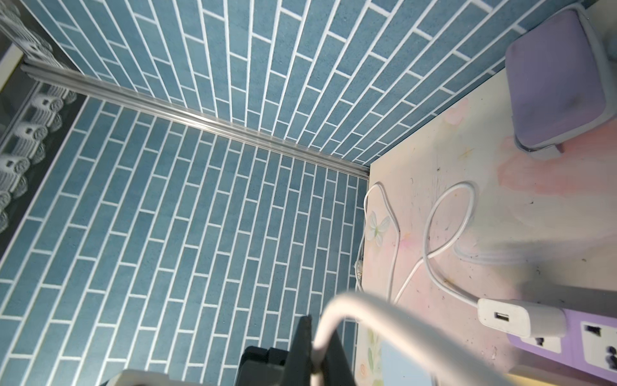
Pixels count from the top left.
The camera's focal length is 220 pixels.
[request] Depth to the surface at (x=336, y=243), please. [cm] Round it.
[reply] Close to 70 cm.
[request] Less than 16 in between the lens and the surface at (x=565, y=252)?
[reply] yes
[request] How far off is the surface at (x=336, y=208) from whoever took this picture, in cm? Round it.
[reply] The depth is 73 cm.
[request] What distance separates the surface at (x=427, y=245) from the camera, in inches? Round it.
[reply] That's 17 in.
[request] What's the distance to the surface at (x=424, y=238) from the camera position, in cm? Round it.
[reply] It's roughly 44 cm from the lens.
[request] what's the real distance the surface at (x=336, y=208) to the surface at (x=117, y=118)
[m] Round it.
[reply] It's about 0.68 m.
